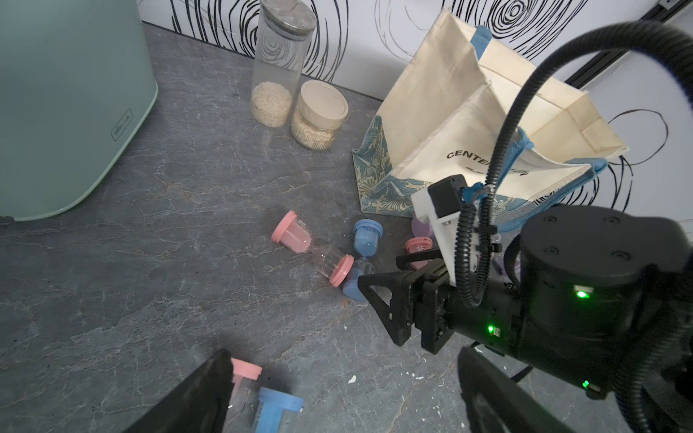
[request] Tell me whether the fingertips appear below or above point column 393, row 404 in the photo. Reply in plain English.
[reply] The fingertips appear above point column 393, row 404 in the photo.
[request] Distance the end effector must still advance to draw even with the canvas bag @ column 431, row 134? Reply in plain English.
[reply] Along where the gripper points, the separation between its tips and the canvas bag @ column 431, row 134 is 230mm.
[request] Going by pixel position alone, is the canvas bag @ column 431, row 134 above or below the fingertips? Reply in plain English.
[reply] In the photo, the canvas bag @ column 431, row 134 is above the fingertips.
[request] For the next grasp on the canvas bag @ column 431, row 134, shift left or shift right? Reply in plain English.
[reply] For alignment with the canvas bag @ column 431, row 134, the direction of travel is right.
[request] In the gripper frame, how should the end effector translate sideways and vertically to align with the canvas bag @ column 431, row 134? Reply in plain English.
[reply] Aligning the claw with the canvas bag @ column 431, row 134 in the gripper's frame takes 102mm to the right and 43mm up.
